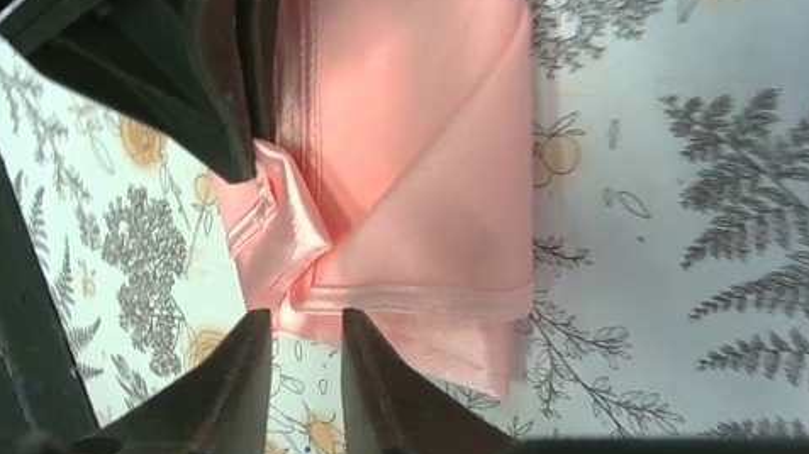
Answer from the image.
How much lateral travel brings the tool tip in line with the cloth near (402, 41)?
A. right by 0.03 metres B. left by 0.03 metres
A.

Depth of the cloth near (402, 41) from the viewer?
A. 0.38 metres B. 0.27 metres C. 0.19 metres D. 0.53 metres
C.

